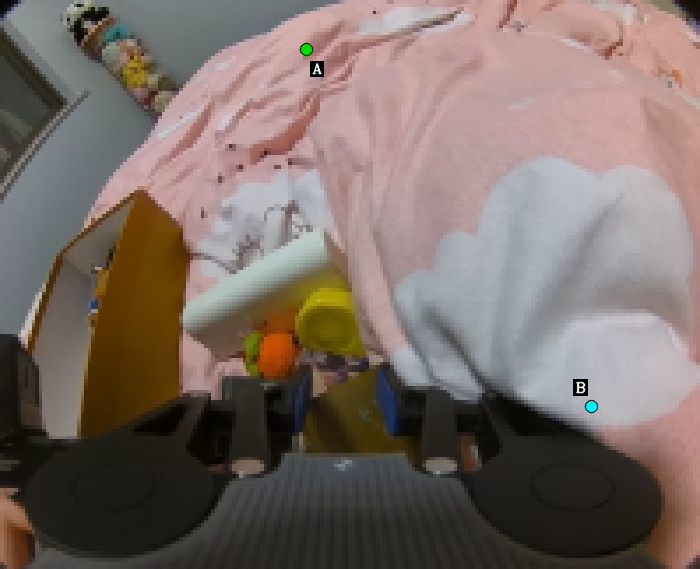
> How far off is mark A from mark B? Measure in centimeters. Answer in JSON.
{"answer_cm": 62.7}
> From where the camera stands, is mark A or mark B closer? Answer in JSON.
{"answer": "mark B"}
